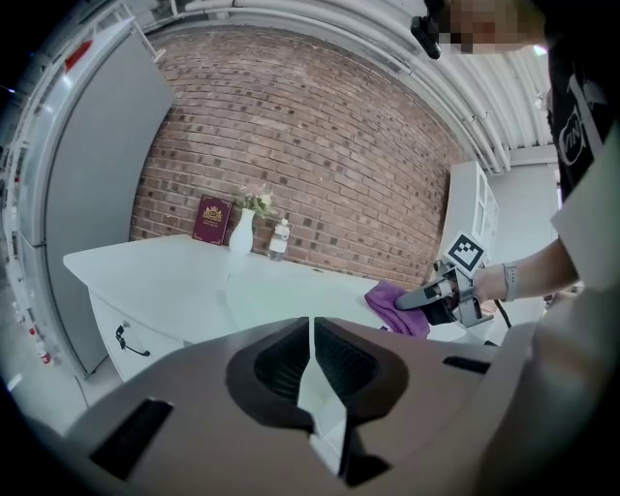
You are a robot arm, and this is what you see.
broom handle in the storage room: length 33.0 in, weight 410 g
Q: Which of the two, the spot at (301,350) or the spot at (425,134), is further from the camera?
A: the spot at (425,134)
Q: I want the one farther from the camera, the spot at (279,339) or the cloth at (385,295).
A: the cloth at (385,295)
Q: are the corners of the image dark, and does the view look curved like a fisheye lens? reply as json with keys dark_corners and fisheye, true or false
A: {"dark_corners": true, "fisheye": true}
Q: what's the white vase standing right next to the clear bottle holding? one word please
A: flowers
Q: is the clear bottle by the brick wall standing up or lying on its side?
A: it's standing upright.
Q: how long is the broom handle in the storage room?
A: the broom handle is 33.0 in long.
